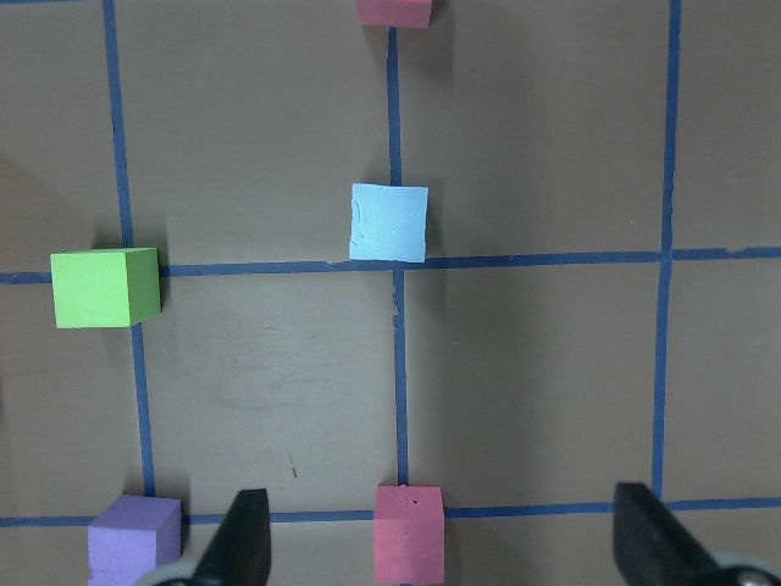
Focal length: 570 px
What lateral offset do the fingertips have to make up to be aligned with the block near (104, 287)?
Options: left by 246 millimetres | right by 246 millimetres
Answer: left by 246 millimetres
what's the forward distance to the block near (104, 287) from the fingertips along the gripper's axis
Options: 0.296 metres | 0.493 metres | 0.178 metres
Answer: 0.296 metres
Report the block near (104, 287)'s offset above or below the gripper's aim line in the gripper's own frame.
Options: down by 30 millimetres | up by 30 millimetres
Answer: up by 30 millimetres
